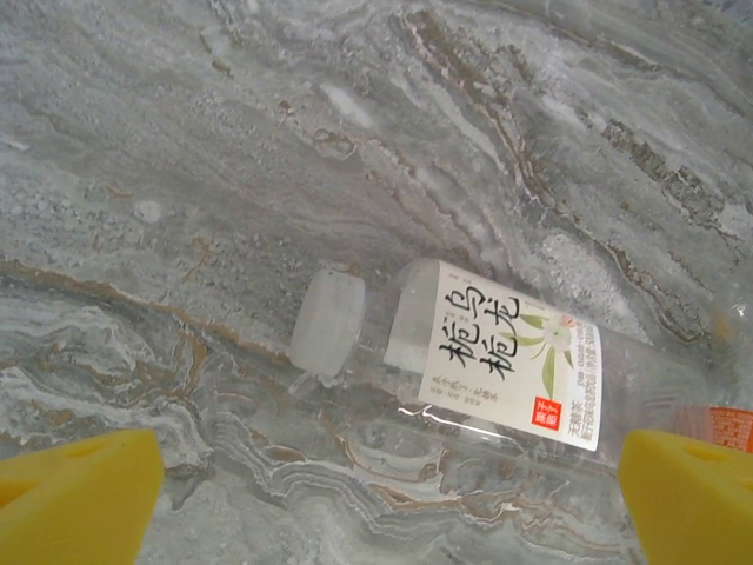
**Which side of the orange label seen at (731, 423) would I tap, left or right as seen in the image, to move it closer to the white-labelled bottle seen at (479, 364)? Answer in JSON.**
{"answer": "right"}

**Which piece, right or left, would the orange label seen at (731, 423) land in if the picture were sliced top to bottom at a point between the orange label seen at (731, 423) and the white label seen at (513, 361)? Answer in JSON.**
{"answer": "right"}

